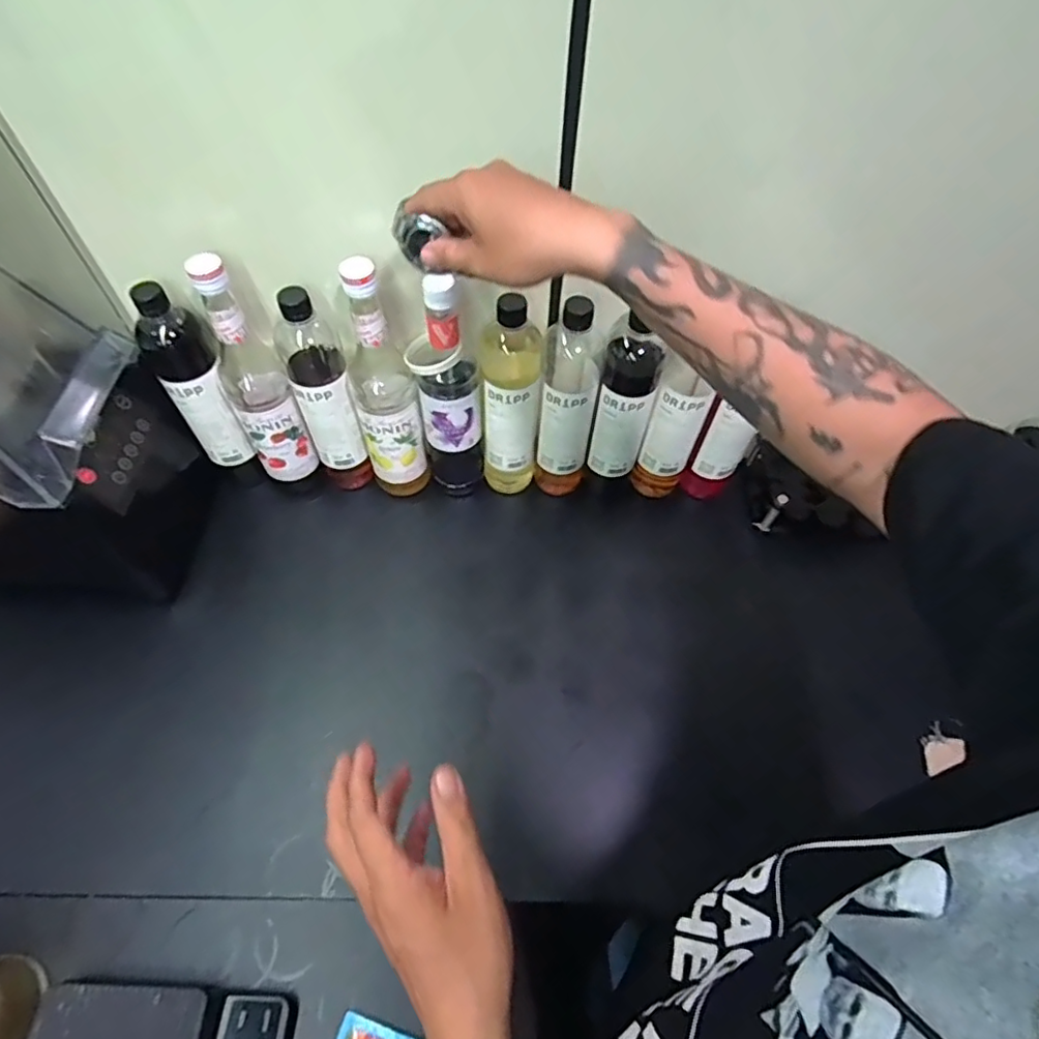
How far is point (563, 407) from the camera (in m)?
0.678
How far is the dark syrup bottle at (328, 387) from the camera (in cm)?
70.0
